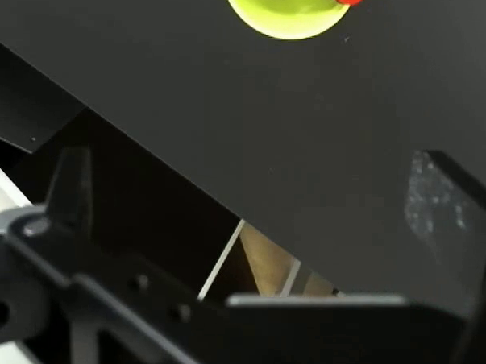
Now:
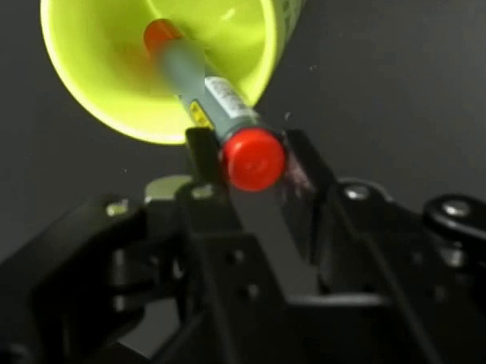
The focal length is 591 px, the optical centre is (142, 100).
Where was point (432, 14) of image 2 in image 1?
out of view
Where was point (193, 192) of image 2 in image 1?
on the gripper
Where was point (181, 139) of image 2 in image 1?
[289, 36]
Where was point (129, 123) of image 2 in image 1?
[259, 22]
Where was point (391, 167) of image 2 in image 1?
[406, 81]
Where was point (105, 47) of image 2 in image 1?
out of view
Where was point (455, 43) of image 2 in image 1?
[462, 7]
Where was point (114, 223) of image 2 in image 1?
on the gripper
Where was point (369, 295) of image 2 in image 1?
on the gripper
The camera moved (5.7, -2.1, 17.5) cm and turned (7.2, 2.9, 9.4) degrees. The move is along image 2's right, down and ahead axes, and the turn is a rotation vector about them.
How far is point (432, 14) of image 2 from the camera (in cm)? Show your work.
In image 1: out of view, so can't triangulate
Depth ≈ 25.8 cm
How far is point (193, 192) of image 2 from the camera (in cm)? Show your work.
In image 1: it moves with the camera, so can't triangulate
Depth ≈ 12.7 cm
